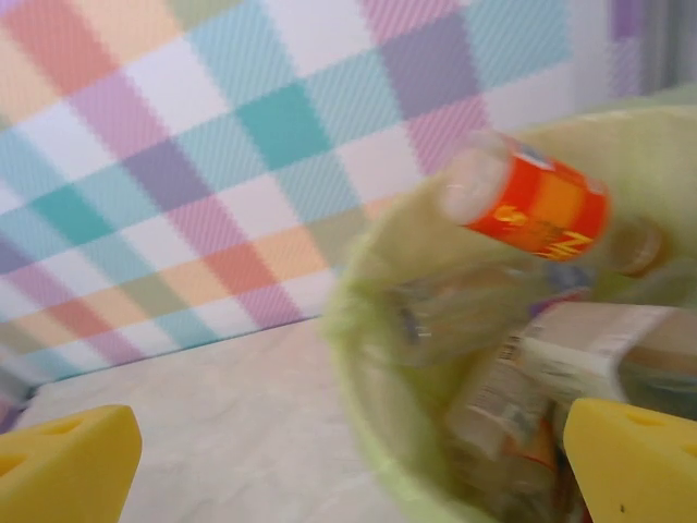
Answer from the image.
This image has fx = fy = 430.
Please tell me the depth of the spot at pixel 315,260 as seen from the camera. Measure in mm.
Around 634mm.
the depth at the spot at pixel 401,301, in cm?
Around 24.6cm.
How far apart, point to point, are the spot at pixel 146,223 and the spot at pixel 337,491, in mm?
Around 435mm.
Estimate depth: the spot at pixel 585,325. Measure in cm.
Around 22.1cm.
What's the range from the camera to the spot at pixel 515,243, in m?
Around 0.260m.
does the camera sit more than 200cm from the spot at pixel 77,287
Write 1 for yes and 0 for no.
0
